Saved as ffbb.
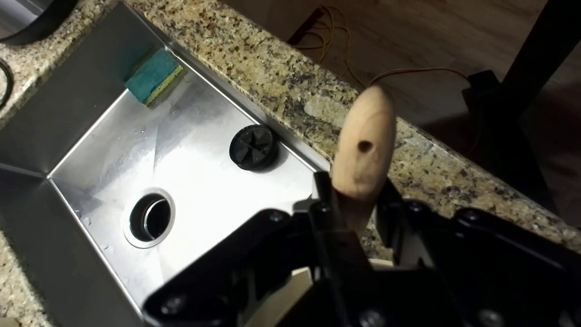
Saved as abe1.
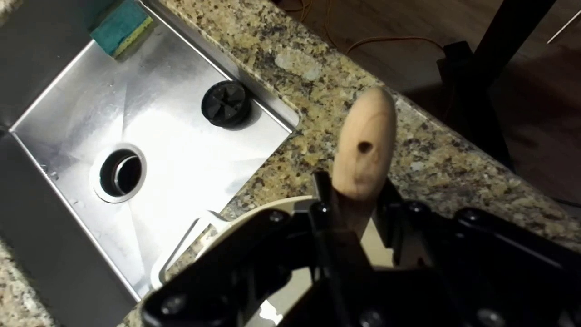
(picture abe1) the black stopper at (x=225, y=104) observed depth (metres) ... 0.567
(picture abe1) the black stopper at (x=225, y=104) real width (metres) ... 0.087
